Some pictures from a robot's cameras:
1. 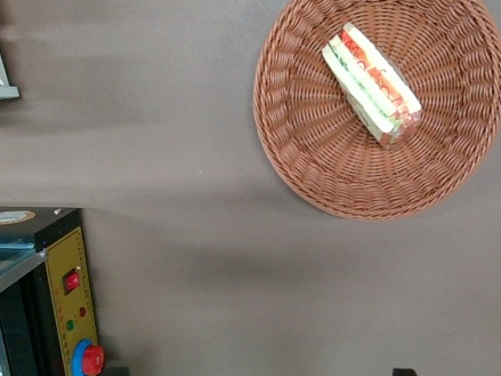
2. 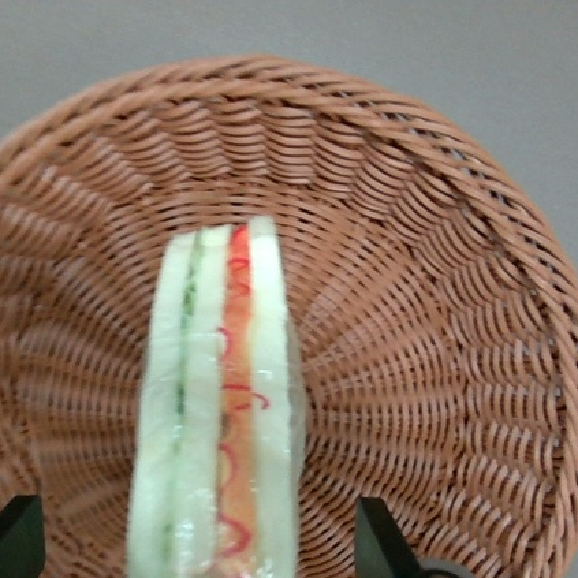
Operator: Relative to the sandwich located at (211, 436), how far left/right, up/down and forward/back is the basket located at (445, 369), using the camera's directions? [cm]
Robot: Right by 10.4 centimetres, up by 1.5 centimetres, forward by 8.5 centimetres.
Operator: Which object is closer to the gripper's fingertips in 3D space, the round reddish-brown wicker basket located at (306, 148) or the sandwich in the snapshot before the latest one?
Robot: The sandwich.
